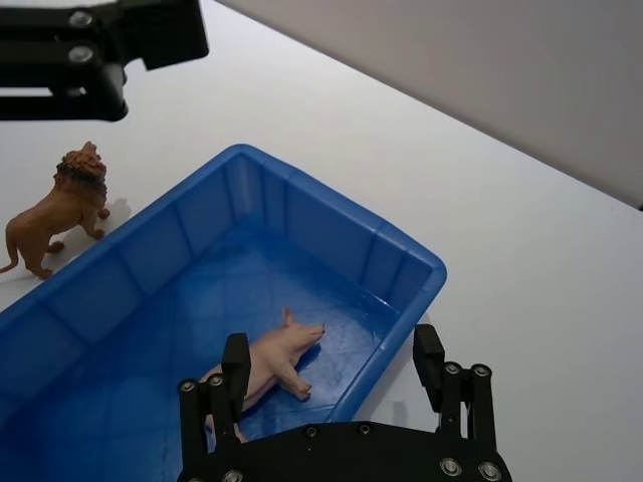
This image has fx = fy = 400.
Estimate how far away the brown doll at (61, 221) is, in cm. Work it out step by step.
Physical span: about 9.0 cm
Edge pixels: (25, 265), (106, 168)
Span in the image = sqrt((106 - 25)^2 + (265 - 168)^2) = 126 px
Distance from the camera = focal length * physical span / span in the image = 400 * 9.0 / 126 = 28.6 cm
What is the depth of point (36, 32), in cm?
8.1
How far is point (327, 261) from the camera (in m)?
0.312
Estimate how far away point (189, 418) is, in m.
0.134
